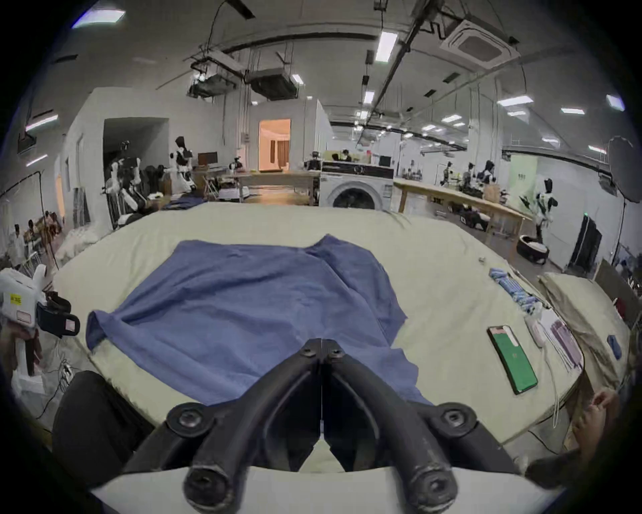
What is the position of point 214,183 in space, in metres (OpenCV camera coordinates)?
(-2.465, -1.704, 3.768)

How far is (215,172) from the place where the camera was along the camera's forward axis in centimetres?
396.9

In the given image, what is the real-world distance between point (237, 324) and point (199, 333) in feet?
0.225

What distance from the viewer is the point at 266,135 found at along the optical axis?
557.4 cm

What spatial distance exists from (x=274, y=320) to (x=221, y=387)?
0.457ft

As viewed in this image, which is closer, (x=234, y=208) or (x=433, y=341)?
(x=433, y=341)

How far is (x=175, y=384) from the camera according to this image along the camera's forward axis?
0.565ft

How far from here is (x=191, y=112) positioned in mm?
3443

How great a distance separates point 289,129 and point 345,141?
2.636m

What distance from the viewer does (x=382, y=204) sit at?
1.477 meters

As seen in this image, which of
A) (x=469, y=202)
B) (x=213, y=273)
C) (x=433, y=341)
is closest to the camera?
(x=433, y=341)

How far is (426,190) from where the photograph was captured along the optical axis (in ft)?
4.319

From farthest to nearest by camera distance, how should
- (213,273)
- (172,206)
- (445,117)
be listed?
1. (445,117)
2. (172,206)
3. (213,273)

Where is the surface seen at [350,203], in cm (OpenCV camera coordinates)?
(24.9, -44.4, 153.0)

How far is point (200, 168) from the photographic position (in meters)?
4.130

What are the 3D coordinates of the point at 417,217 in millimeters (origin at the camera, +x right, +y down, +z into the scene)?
(568, -235, 1010)

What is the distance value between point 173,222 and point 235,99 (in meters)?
6.283

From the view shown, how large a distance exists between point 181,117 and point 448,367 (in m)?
6.275

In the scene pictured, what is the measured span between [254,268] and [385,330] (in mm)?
310

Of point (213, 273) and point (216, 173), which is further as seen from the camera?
point (216, 173)

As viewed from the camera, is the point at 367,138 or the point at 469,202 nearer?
the point at 469,202

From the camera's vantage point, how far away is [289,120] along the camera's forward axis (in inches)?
204.06

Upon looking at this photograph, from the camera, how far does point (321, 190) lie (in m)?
1.473
